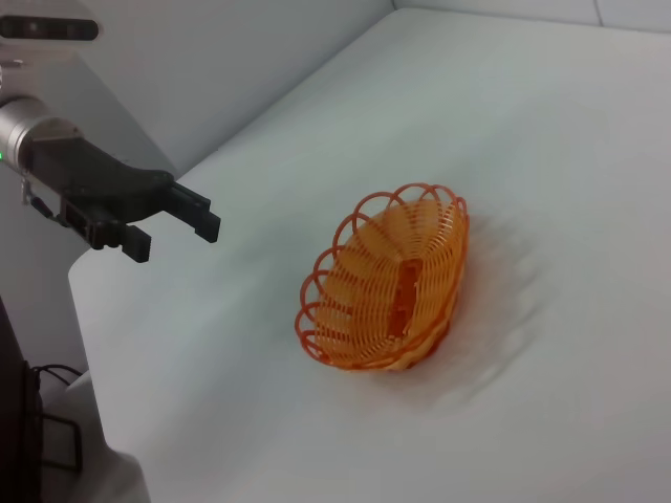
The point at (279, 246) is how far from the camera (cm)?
69.9 cm
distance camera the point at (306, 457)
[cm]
49.4 cm
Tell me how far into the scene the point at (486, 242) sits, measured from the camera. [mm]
549 mm
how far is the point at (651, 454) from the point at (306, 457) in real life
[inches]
9.6 in
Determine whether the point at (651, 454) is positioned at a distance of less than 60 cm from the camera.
yes
